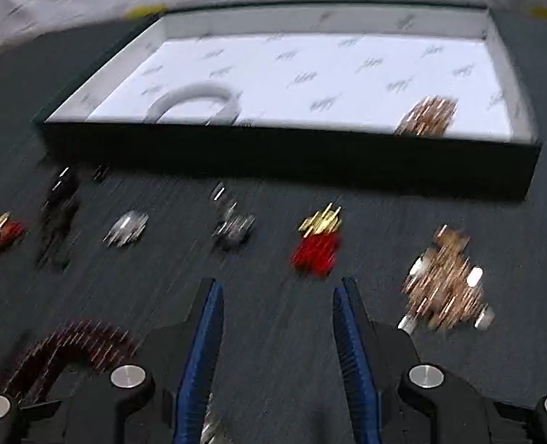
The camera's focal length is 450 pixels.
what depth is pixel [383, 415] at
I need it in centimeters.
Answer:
Roughly 7.3 centimeters
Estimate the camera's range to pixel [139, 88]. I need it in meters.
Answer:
Roughly 0.369 meters
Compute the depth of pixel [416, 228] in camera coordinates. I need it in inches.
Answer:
Roughly 8.6 inches
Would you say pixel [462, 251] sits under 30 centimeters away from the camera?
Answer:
Yes
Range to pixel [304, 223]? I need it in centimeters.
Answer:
Roughly 22.9 centimeters
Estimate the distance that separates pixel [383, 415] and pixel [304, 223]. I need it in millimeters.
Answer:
Roughly 159 millimeters
